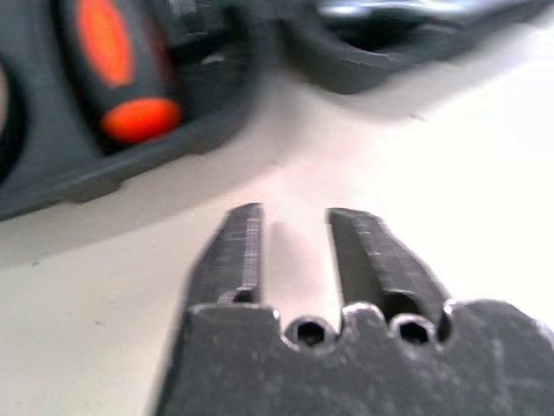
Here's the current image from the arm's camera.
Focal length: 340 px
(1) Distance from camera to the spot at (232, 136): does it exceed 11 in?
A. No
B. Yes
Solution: A
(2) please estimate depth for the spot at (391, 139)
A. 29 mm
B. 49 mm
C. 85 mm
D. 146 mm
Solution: D
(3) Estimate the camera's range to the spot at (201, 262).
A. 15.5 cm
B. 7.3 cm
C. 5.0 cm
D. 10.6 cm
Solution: B
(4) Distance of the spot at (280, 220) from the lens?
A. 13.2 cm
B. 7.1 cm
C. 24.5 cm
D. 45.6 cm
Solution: A
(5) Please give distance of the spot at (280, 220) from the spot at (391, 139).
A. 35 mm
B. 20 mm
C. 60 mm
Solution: C
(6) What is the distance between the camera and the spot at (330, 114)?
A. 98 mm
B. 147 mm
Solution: B
